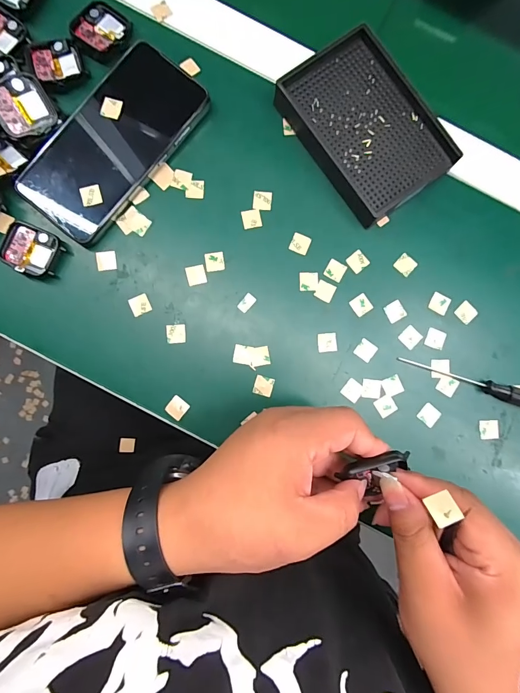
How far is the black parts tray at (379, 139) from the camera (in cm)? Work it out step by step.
Opposite edges: (313, 55), (416, 194)
Actual span across the view ≈ 14.5 cm
Apparent span = √((416 - 313)² + (194 - 55)²) = 173 px
Focal length ≈ 360 px
Distance from the camera = focal length · actual span / apparent span = 360 · 14.5 / 173 = 30.2 cm
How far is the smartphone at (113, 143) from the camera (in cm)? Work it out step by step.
Opposite edges: (180, 68), (47, 219)
Actual span across the view ≈ 16.5 cm
Apparent span = √((180 - 47)² + (219 - 68)²) = 201 px
Distance from the camera = focal length · actual span / apparent span = 360 · 16.5 / 201 = 29.6 cm
